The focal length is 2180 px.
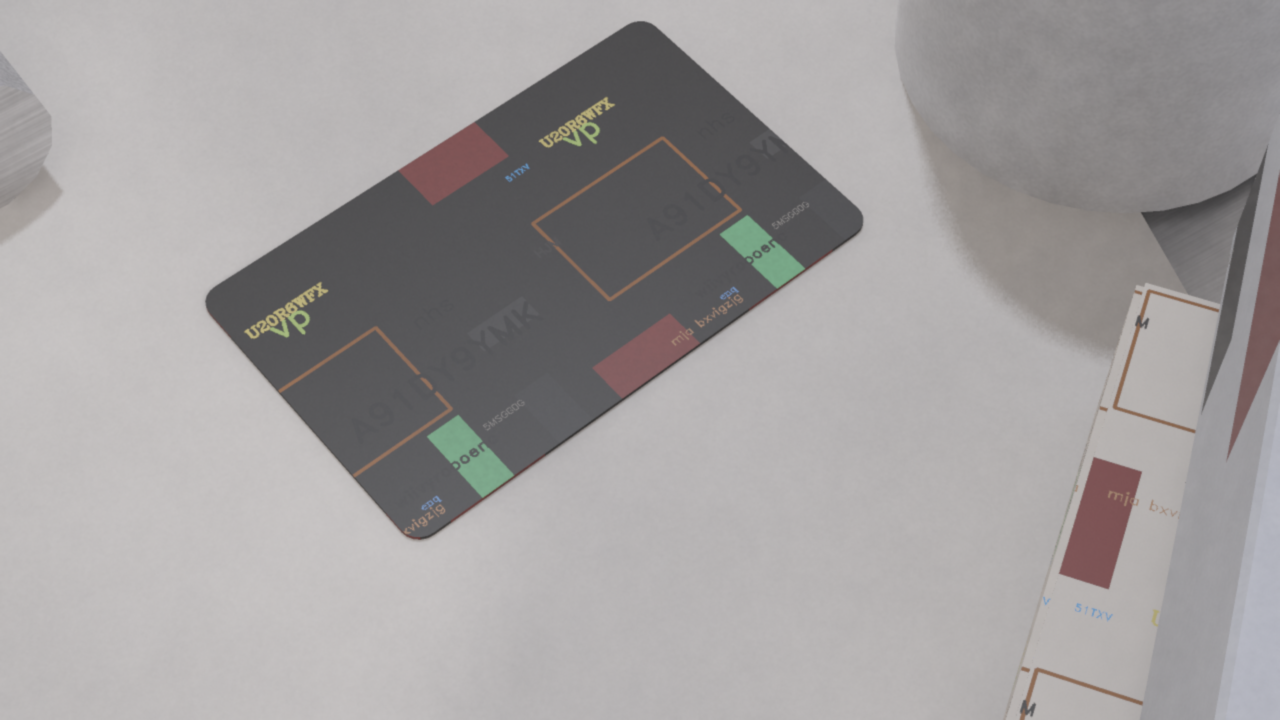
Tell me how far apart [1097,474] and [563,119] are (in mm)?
111

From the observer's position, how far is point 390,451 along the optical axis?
12.10 inches

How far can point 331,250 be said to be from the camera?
0.33 meters

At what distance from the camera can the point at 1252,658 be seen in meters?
0.19

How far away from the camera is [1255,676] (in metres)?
0.19

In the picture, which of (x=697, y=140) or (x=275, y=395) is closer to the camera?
(x=275, y=395)

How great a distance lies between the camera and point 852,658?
0.953 feet

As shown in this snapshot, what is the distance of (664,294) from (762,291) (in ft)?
0.05

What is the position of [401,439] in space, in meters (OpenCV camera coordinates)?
(-0.034, 0.011, 0.308)

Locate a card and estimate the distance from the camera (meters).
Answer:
[529,274], 0.324 meters

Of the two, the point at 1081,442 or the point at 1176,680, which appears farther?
the point at 1081,442

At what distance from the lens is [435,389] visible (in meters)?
0.31

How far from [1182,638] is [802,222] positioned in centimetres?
11.7

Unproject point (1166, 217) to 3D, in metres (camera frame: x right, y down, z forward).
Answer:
(0.080, -0.022, 0.332)

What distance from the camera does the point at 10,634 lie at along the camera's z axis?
293mm

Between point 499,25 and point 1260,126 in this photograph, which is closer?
point 1260,126

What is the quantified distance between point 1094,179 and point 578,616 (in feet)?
0.34

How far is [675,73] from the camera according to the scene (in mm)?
345
